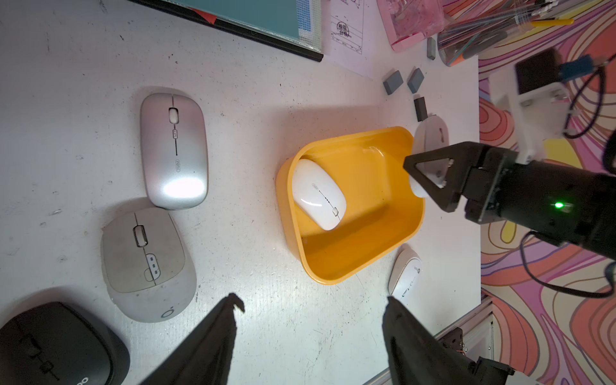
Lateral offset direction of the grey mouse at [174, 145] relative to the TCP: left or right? left
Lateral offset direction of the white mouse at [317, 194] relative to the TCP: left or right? right
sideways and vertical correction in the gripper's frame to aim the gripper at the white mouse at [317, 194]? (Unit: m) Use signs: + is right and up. [0.012, -0.048]
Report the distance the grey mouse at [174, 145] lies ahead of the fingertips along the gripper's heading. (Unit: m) 0.145
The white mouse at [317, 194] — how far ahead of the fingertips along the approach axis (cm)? 19.2
